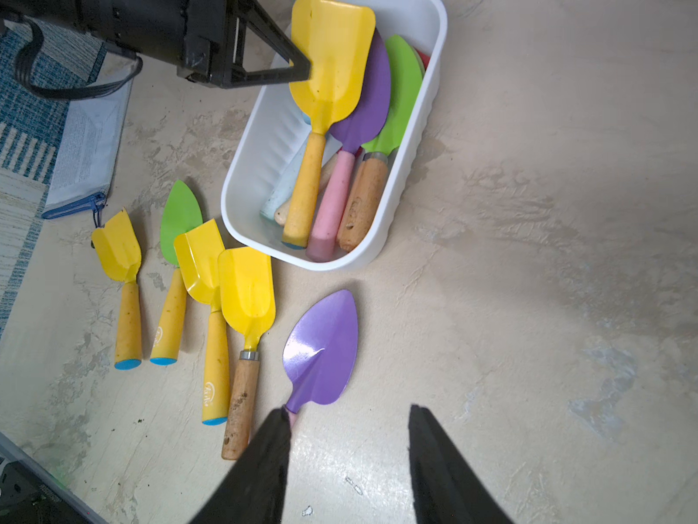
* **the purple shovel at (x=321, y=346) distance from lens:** 285mm
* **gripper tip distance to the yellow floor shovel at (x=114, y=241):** 450mm
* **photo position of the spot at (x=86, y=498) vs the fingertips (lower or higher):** Lower
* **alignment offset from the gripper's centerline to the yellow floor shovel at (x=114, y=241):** Left: 321mm, down: 71mm
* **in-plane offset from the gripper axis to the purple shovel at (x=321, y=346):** Left: 26mm, down: 109mm
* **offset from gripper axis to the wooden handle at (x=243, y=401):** Left: 100mm, down: 150mm
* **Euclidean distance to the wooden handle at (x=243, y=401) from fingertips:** 223mm
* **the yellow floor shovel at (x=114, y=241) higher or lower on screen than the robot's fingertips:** Higher
